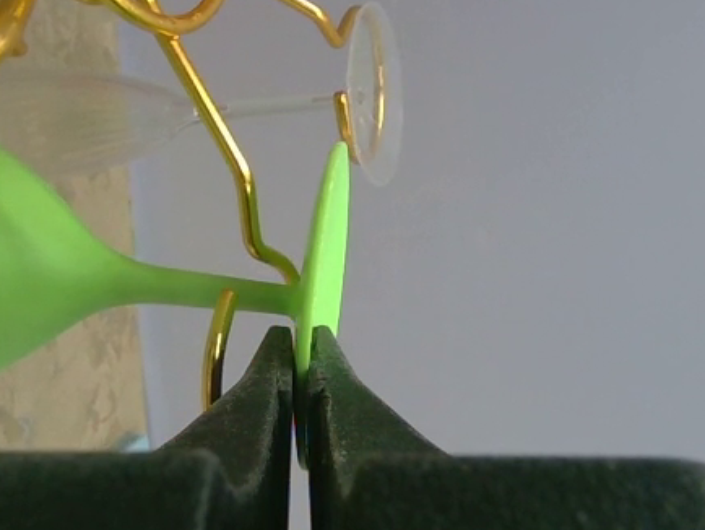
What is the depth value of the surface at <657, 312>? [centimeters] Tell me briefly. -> The surface at <657, 312> sits 48.0 centimeters from the camera.
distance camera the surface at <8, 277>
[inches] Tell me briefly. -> From the viewpoint of this photo, the surface at <8, 277> is 5.1 inches away.
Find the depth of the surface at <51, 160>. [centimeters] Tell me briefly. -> The surface at <51, 160> is at a depth of 46.0 centimeters.
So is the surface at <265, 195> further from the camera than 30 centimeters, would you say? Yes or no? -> yes
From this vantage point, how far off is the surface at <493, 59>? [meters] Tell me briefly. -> Relative to the camera, the surface at <493, 59> sits at a depth of 0.470 meters.
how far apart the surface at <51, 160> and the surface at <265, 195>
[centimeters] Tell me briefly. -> The distance of the surface at <51, 160> from the surface at <265, 195> is about 17.3 centimeters.
